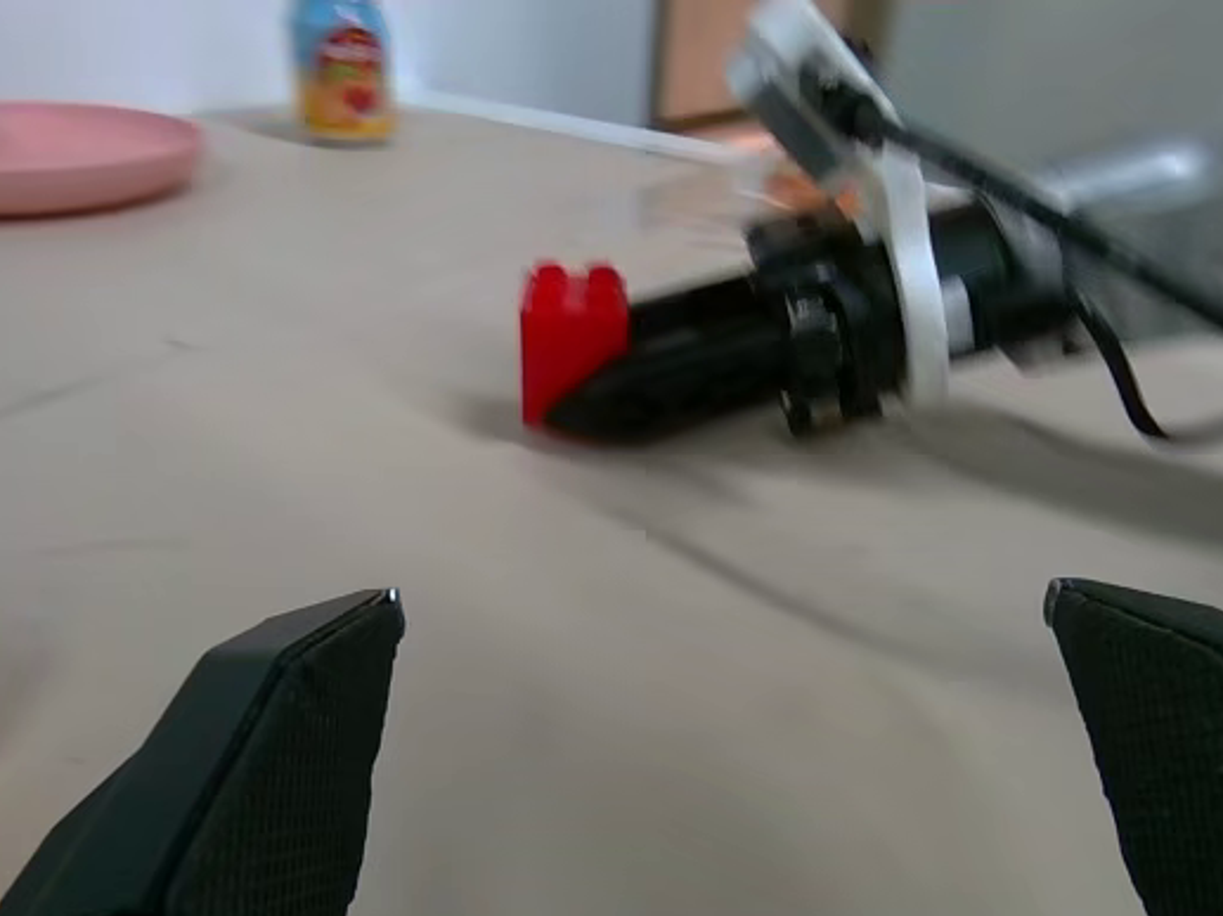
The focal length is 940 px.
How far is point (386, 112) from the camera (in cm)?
64.3
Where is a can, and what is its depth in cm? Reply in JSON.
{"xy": [344, 67], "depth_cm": 60.8}
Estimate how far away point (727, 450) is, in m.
0.291
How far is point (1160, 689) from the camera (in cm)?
8.2
